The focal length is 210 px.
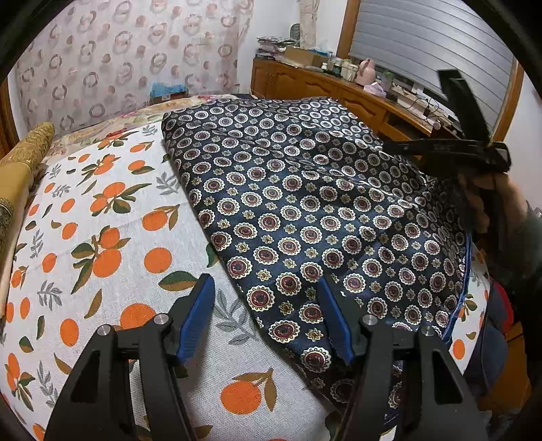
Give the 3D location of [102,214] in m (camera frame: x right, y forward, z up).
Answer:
(-0.153, 0.152, 0.013)

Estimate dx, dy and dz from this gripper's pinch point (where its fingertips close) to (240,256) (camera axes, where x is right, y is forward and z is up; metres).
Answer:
(-0.017, 0.008, 0.016)

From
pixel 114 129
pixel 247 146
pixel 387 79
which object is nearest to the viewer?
pixel 247 146

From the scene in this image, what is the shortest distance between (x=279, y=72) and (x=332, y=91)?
2.132 feet

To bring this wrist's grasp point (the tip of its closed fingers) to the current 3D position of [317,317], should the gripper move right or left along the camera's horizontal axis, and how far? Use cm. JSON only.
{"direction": "right", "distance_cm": 3.1}

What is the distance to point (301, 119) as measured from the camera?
0.253 m

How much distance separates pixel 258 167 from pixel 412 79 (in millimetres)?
1778

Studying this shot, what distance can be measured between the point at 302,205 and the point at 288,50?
1974mm

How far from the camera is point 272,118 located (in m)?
0.241

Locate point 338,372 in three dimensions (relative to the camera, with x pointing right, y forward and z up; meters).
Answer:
(0.039, 0.087, -0.077)

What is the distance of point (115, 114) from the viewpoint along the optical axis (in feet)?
4.477

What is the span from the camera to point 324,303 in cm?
9.9

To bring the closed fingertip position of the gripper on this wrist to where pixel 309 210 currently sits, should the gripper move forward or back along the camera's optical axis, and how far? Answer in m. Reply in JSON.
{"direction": "forward", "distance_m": 0.040}

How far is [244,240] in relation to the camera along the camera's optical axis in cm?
14.5

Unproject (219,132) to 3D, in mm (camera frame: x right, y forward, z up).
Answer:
(-52, 212, 106)

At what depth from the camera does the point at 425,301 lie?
0.120 m

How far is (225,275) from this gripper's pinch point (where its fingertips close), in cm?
2.8

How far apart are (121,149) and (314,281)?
28.1 cm

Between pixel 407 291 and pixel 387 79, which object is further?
pixel 387 79

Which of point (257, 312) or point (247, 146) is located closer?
point (257, 312)

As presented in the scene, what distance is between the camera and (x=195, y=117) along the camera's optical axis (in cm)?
21.7

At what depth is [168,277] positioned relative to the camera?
0.428ft

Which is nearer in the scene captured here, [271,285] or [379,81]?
[271,285]

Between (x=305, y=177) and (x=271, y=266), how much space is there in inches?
3.79

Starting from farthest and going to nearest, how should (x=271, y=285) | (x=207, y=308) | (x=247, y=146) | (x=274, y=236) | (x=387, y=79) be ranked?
(x=387, y=79), (x=247, y=146), (x=274, y=236), (x=271, y=285), (x=207, y=308)

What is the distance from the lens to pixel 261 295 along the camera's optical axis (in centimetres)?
12.4

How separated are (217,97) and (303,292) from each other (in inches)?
56.98
